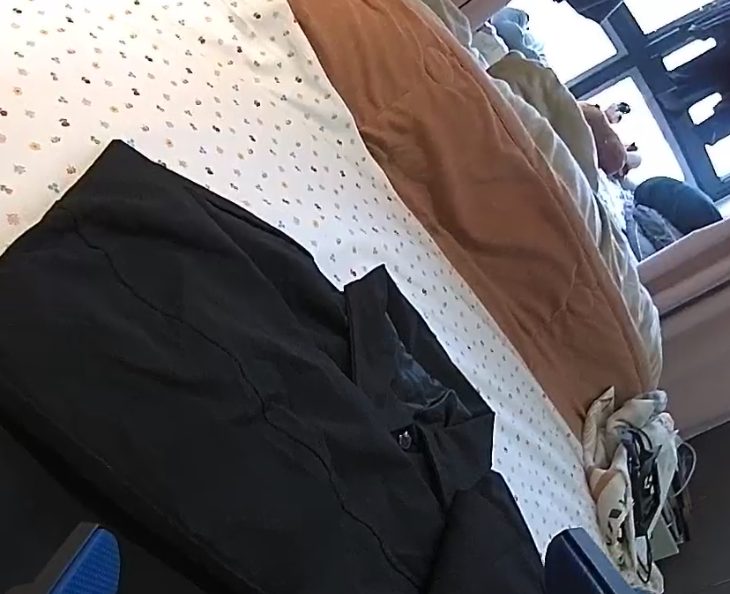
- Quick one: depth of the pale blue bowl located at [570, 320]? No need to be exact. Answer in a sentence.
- I can't find the pale blue bowl in this picture.
- Any black button-up shirt in view?
- Yes.
- Depth reading at the surface at [419, 516]? No need to be exact. Answer in a sentence.
- The surface at [419, 516] appears at a camera distance of 32 cm.
